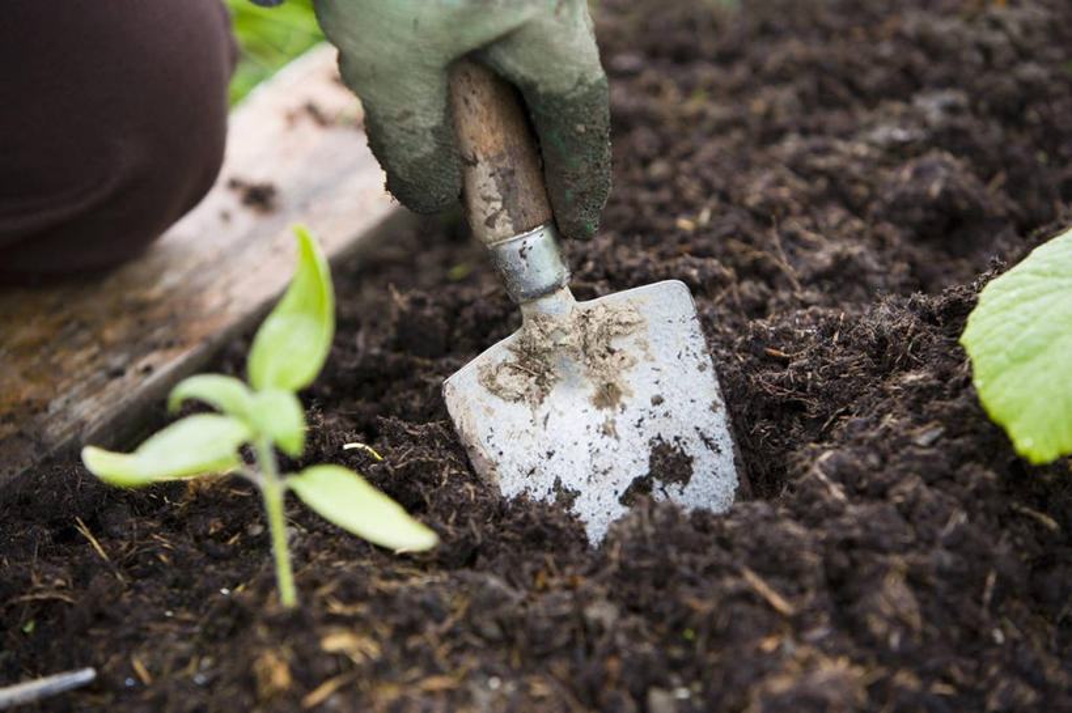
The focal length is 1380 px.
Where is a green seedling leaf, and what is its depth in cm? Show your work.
Pixel: (173, 452)
Opposite edges: (89, 471), (251, 433)
Size in the image = √((251 - 89)² + (471 - 433)²) = 166 px
Real size ≈ 4.5 cm
Depth = focal length · real size / size in the image = 1380 · 4.5 / 166 = 37.4 cm
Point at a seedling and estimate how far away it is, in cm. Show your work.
Pixel: (268, 428)
Opposite edges: (295, 603), (297, 229)
Size in the image = √((297 - 295)² + (603 - 229)²) = 374 px
Real size ≈ 10.2 cm
Depth = focal length · real size / size in the image = 1380 · 10.2 / 374 = 37.6 cm
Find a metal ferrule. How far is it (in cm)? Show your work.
Pixel: (530, 263)
Opposite edges: (515, 301), (547, 223)
Size in the image = √((547 - 515)² + (301 - 223)²) = 84 px
Real size ≈ 2.9 cm
Depth = focal length · real size / size in the image = 1380 · 2.9 / 84 = 47.6 cm
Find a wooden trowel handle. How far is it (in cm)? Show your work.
Pixel: (496, 156)
Opposite edges: (473, 60), (515, 234)
Size in the image = √((515 - 473)² + (234 - 60)²) = 179 px
Real size ≈ 6.0 cm
Depth = focal length · real size / size in the image = 1380 · 6.0 / 179 = 46.3 cm
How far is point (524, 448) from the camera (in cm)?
47.6
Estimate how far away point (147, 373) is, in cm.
56.1
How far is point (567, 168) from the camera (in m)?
0.467
